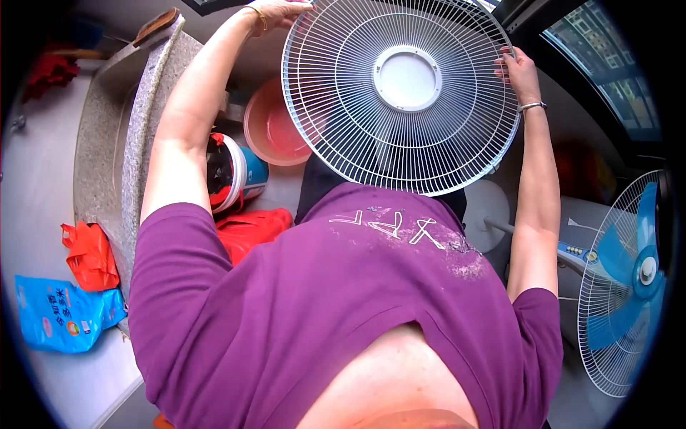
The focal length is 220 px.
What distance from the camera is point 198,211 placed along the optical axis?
17.2 cm

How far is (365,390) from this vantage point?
0.382 feet

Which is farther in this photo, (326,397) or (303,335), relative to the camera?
(303,335)

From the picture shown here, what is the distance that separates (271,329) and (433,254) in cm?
16.3

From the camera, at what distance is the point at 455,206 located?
1.482 ft

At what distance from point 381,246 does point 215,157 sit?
0.702 metres

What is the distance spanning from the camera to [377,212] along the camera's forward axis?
0.840ft

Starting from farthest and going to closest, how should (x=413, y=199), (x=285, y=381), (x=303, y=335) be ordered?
(x=413, y=199)
(x=303, y=335)
(x=285, y=381)

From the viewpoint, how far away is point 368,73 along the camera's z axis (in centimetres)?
34.1

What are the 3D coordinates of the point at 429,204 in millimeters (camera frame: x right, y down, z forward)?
(159, -27, 345)

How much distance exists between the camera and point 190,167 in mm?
190

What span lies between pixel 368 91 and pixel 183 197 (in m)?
0.354

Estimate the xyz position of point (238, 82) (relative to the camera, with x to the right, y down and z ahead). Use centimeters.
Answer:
(-51.6, -74.0, 93.5)

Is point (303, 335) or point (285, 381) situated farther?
point (303, 335)

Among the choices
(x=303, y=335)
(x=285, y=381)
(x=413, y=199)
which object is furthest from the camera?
(x=413, y=199)

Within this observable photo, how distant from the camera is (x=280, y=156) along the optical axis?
39.80 inches

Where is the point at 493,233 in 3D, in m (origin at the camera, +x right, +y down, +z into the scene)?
(0.779, 0.064, 0.877)

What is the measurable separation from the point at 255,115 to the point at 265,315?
0.970 metres

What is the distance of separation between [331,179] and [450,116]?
28.0 centimetres

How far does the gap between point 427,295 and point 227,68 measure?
0.351 meters

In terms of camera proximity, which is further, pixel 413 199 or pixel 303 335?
pixel 413 199

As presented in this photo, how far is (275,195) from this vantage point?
1087 mm

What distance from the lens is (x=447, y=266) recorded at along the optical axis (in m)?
0.193
